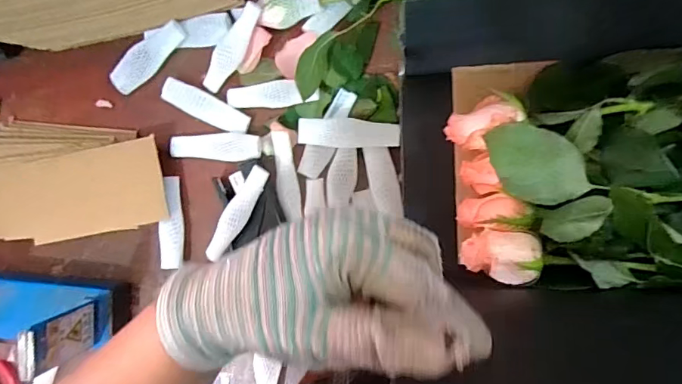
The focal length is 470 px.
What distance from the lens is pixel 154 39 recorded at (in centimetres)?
44.1

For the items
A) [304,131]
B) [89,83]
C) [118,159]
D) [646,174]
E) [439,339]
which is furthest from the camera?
[118,159]

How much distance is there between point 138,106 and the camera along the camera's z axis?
463mm

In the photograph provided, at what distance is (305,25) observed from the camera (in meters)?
0.42

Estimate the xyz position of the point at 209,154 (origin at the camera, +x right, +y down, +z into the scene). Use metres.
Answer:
(-0.127, -0.036, 0.453)

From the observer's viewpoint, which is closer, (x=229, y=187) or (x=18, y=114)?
(x=229, y=187)

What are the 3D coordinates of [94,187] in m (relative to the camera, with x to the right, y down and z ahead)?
(-0.310, -0.005, 0.591)

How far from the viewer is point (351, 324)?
0.19 meters

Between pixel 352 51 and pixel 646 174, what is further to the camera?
pixel 352 51

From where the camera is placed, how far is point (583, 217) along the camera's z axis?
0.29m

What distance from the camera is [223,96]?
17.57 inches

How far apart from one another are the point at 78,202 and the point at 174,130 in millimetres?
206

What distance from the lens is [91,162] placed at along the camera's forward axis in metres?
0.58

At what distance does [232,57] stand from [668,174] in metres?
0.35

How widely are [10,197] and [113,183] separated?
0.14 meters

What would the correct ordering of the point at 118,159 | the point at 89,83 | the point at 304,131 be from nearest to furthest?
the point at 304,131 < the point at 89,83 < the point at 118,159

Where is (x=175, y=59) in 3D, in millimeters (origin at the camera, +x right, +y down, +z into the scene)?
(-160, -128, 453)

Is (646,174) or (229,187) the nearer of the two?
(646,174)

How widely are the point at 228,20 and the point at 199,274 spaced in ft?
0.96

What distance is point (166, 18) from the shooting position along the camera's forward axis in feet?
1.42

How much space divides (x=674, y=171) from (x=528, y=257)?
97 millimetres

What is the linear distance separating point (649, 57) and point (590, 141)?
0.07 meters

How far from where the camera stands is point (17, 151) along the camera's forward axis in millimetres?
484
